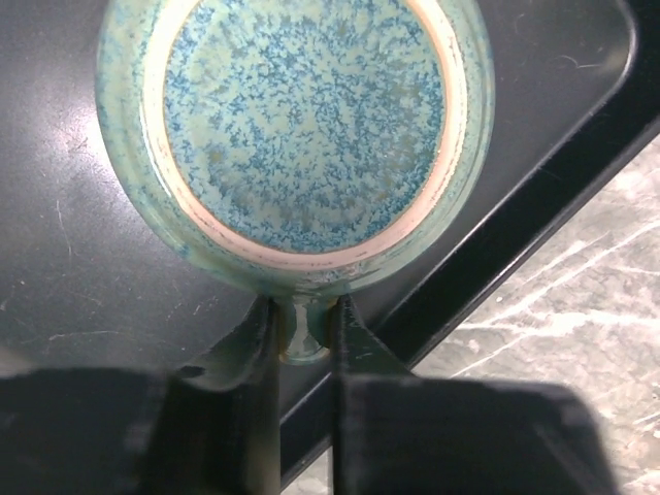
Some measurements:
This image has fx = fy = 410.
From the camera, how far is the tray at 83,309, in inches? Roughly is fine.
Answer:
Approx. 7 inches
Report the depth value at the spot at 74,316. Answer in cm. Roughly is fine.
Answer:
Approx. 18 centimeters
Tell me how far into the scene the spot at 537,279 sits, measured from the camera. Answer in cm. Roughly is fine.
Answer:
Approx. 21 centimeters
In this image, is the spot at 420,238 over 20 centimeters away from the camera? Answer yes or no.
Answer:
No
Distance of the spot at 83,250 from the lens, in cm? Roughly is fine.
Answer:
Approx. 17 centimeters
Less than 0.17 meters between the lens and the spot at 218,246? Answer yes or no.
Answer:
Yes
